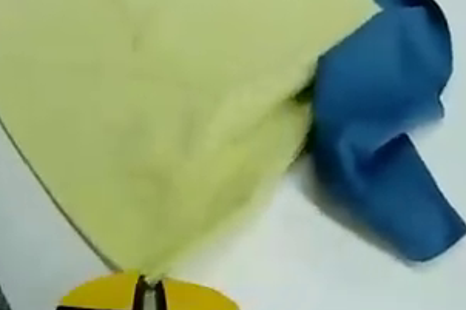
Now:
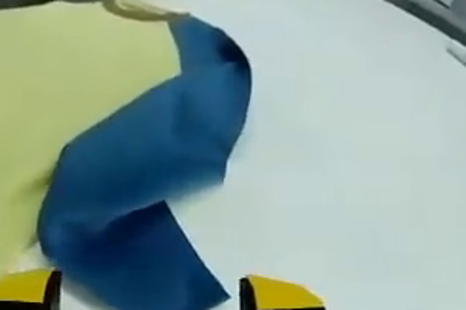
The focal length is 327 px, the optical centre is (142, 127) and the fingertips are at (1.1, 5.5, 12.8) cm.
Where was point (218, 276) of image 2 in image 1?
[458, 211]
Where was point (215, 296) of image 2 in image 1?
[460, 230]
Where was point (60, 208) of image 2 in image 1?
[340, 128]
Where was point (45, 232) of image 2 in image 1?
[332, 150]
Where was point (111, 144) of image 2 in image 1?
[364, 67]
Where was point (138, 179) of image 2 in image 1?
[394, 106]
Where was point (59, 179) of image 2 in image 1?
[322, 98]
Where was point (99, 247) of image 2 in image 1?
[364, 171]
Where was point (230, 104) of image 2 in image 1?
[436, 46]
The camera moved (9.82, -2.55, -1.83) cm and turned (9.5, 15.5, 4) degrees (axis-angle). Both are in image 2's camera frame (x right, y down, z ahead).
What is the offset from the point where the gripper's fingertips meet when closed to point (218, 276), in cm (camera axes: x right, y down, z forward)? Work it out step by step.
Same point in image 1: (458, 211)
Lens distortion: too large to triangulate
Depth ≈ 16.7 cm
Right of the camera ≈ 4.2 cm
Down from the camera ≈ 8.4 cm
Offset = (right, down, depth) - fingertips = (4.2, 8.4, 16.7) - (1.1, 5.5, 12.8) = (3.1, 2.9, 3.9) cm
Between the fingers? no
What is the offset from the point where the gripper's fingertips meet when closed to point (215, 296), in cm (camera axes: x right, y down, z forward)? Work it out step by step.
Same point in image 1: (460, 230)
Lens distortion: too large to triangulate
Depth ≈ 15.2 cm
Right of the camera ≈ 3.8 cm
Down from the camera ≈ 8.9 cm
Offset = (right, down, depth) - fingertips = (3.8, 8.9, 15.2) - (1.1, 5.5, 12.8) = (2.7, 3.4, 2.4) cm
Between the fingers? no
